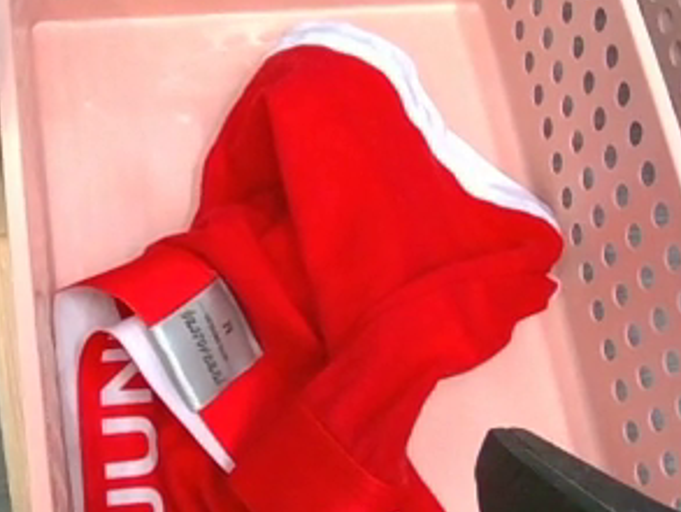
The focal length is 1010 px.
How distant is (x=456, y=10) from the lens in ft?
1.447

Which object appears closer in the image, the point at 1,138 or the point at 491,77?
the point at 1,138

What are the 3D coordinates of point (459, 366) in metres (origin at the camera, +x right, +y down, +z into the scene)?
(0.036, 0.035, 0.321)

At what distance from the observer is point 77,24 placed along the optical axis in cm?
39.8

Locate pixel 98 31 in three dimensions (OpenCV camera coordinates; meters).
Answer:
(-0.097, -0.090, 0.400)

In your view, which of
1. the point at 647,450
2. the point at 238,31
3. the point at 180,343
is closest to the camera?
the point at 180,343

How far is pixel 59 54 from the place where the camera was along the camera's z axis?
39.2 cm

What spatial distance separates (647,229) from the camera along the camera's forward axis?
0.346m

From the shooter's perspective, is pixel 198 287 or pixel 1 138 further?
pixel 198 287

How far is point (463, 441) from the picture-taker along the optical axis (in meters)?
0.366

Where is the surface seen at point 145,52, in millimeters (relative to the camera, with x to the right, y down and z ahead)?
(-79, -81, 401)

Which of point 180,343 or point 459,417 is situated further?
point 459,417

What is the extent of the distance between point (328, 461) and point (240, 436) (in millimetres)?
46

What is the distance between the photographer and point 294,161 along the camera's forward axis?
335 millimetres

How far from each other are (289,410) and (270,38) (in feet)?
0.568

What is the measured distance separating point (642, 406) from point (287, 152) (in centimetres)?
14.6

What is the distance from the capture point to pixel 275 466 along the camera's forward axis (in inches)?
11.80

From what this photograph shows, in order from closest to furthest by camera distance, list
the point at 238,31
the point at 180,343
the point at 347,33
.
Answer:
the point at 180,343 < the point at 347,33 < the point at 238,31

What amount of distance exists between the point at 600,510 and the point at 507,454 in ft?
0.097

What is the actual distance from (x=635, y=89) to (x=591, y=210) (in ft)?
0.155

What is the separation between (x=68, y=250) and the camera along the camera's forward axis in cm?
36.2

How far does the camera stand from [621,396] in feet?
1.198

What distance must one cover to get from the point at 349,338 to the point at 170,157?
4.62 inches
